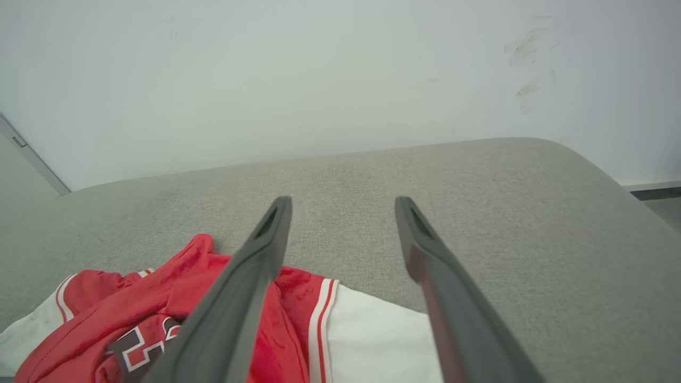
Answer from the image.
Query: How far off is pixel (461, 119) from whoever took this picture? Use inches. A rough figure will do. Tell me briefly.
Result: The camera is 24 inches from pixel (461, 119).
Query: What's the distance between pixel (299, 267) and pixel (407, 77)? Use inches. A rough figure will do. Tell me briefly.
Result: I get 19 inches.
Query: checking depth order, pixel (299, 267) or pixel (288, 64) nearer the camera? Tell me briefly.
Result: Pixel (299, 267) is the nearer one.
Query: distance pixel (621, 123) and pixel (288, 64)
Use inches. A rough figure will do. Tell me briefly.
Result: roughly 32 inches
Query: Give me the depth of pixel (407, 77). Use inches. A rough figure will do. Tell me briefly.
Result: About 22 inches.
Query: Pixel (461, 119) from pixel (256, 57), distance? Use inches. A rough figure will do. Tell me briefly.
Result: It comes to 19 inches.
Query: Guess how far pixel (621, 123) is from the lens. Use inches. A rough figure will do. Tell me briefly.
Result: Approximately 23 inches.
